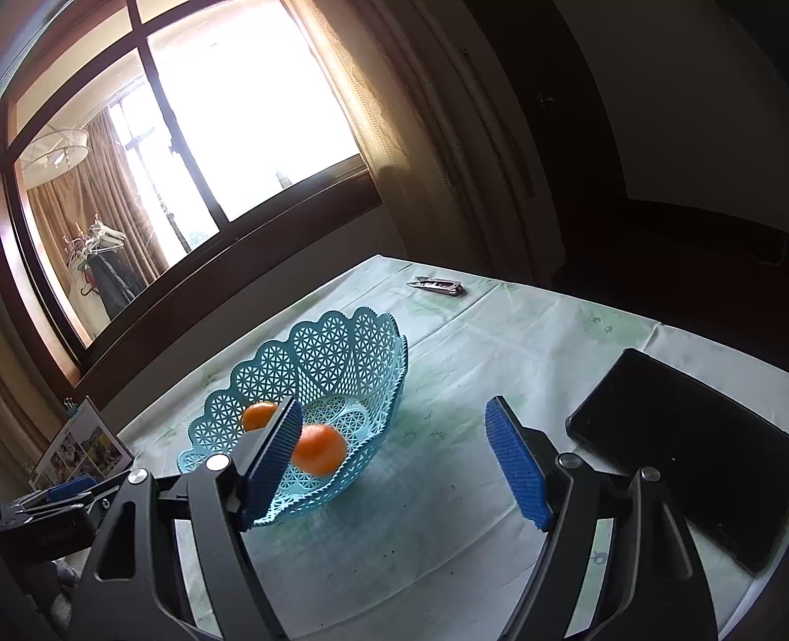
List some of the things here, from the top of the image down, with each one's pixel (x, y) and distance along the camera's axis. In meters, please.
1. beige curtain: [440, 157]; 0.678 m
2. blue plastic basket: [346, 374]; 0.275 m
3. orange fruit: [257, 415]; 0.231 m
4. orange fruit: [320, 449]; 0.179 m

